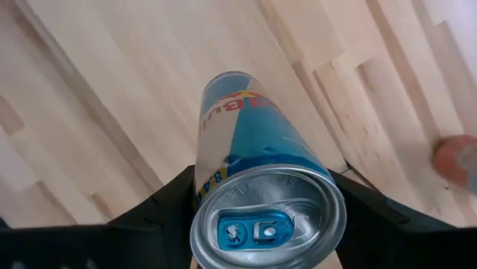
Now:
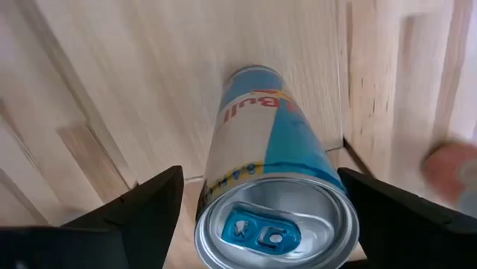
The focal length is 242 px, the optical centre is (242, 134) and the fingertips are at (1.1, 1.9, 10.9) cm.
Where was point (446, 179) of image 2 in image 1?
[453, 170]
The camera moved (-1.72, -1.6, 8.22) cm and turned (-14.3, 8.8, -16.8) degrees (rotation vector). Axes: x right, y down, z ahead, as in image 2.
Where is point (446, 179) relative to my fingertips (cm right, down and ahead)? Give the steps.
Same point in image 1: (453, 170)
Lens distortion: small
Corrected for the turn = (453, 170) rotated by (14.3, -8.8, 16.8) degrees = (382, 156)
Parallax in x = 382 - 446 = -64 px
Pixels from centre = 382 - 242 = 140 px
Depth = (focal length * move right - pixels from centre * move ahead) / parallax = (242 * (-1.72) - 140 * 8.22) / (-64) = (-416.24 - 1150.8) / (-64) = -1567.04 / (-64) = 24.5 cm
Right of the camera ~ 20.9 cm
Down from the camera ~ 4.6 cm
Offset = (right, down, depth) - fingertips = (20.9, 4.6, 24.5) - (1.1, 1.9, 10.9) = (19.8, 2.7, 13.6) cm
Is that point where the fingertips would close? no
